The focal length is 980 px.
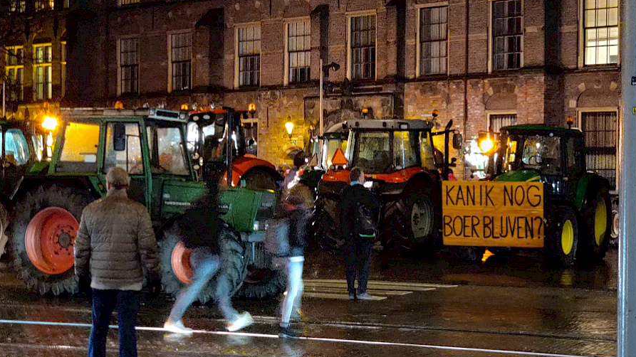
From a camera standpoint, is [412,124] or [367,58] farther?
[367,58]

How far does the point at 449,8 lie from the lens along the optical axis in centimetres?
3250

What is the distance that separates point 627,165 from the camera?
21.1 feet

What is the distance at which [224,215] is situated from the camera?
1371 cm

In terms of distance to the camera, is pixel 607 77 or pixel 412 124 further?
pixel 607 77

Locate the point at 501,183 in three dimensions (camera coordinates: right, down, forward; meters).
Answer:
(3.66, 0.11, 19.60)

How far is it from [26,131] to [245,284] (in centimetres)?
889

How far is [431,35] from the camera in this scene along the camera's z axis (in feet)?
108

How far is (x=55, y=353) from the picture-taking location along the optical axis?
1003cm

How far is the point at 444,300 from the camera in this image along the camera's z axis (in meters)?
14.1

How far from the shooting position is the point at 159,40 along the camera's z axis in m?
38.9

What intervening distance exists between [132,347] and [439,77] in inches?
1005

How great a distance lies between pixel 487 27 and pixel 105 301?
2535 centimetres

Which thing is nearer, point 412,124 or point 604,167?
point 412,124

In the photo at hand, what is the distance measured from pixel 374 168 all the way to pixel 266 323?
9727 mm

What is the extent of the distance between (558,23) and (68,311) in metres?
22.0

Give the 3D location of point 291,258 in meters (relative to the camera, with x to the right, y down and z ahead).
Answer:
(-0.31, 0.93, 11.39)

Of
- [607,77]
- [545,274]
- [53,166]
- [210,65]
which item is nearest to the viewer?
[53,166]

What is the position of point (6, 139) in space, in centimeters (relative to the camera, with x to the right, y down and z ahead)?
(-659, -82, 2083)

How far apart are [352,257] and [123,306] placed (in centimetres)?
621

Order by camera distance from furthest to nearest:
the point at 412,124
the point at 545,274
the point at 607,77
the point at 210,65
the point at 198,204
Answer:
the point at 210,65 → the point at 607,77 → the point at 412,124 → the point at 545,274 → the point at 198,204

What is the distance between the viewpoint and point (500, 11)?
31.8 m

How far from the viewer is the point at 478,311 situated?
1304cm
